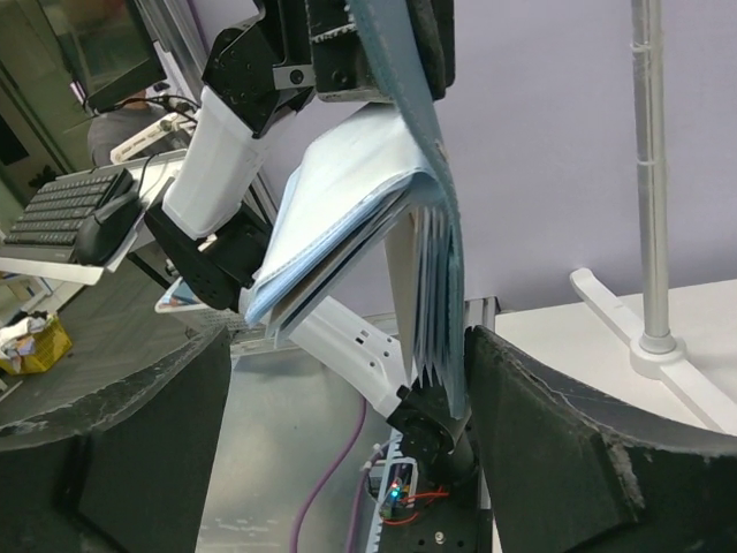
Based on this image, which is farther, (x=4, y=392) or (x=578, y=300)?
(x=4, y=392)

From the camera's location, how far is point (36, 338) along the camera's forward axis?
9.991 feet

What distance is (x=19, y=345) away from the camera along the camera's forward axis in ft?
9.827

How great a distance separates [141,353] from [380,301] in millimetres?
2442

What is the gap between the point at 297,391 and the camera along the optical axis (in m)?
0.781

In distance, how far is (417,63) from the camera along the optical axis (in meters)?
0.115

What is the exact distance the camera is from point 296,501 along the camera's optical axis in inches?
23.80

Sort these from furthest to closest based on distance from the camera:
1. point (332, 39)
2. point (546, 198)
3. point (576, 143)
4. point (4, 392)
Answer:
point (4, 392) > point (546, 198) > point (576, 143) > point (332, 39)

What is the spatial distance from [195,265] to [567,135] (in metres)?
0.477

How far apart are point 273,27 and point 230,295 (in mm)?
268

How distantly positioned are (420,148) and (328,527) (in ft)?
1.815

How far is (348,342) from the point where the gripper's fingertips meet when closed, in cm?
34.9

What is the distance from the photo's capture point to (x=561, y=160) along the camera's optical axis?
0.655 m

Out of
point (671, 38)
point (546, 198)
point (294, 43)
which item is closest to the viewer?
point (294, 43)

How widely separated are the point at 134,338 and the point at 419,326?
3.283 m

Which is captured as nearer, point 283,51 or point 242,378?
point 283,51

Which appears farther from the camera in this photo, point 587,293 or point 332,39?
point 587,293

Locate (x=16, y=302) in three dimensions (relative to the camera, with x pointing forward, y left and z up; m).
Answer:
(4.204, 3.071, -0.226)

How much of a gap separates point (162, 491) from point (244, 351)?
86.3cm

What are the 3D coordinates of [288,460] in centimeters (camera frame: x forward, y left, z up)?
(66.5, 10.8, -24.8)

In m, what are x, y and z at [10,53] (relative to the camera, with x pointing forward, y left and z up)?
(4.032, 2.995, 1.867)

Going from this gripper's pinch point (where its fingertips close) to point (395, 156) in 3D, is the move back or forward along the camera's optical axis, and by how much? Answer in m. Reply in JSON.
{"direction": "back", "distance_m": 0.027}

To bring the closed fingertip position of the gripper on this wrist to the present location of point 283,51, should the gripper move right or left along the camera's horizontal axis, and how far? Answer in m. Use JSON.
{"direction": "left", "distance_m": 0.046}

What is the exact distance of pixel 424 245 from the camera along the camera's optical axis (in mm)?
120

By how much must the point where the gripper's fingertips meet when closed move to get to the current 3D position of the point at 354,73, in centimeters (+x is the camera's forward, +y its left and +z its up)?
(4.4, -0.1, 9.6)

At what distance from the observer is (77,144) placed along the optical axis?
439.3 centimetres

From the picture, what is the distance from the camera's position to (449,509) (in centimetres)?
52.1
